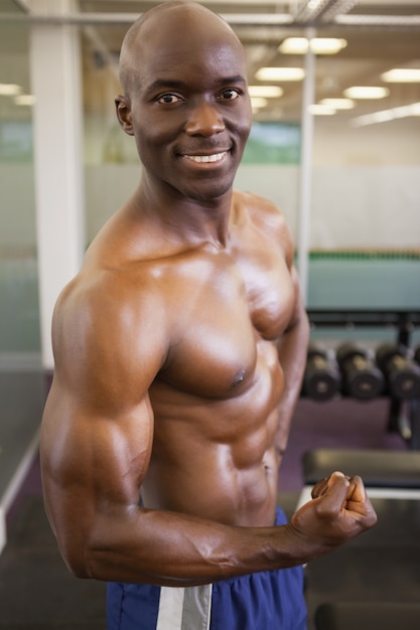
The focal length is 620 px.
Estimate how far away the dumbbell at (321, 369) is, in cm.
281.2
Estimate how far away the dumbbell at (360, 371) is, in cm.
285.0
